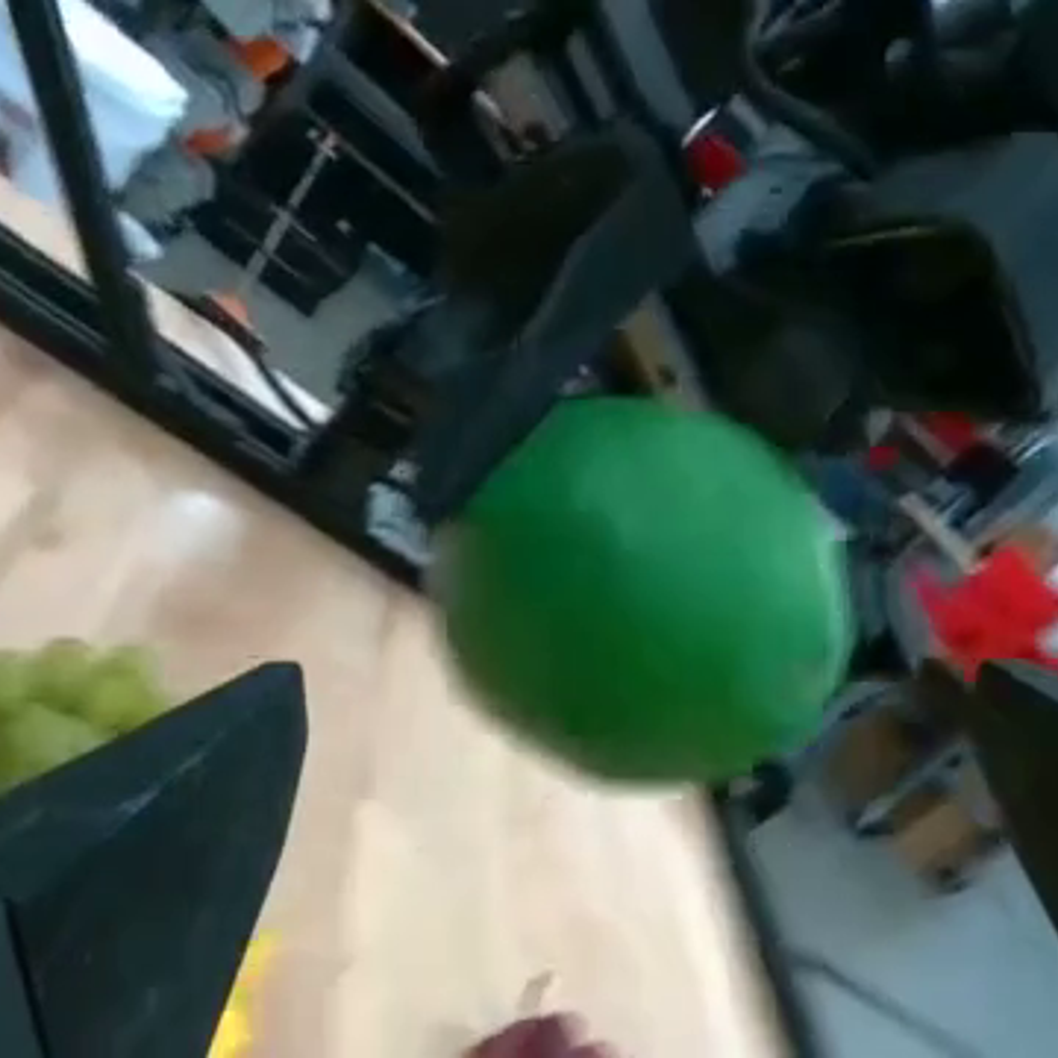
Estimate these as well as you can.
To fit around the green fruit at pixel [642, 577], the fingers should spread 2.6 inches.
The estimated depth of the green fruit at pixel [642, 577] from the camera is 5.7 inches.
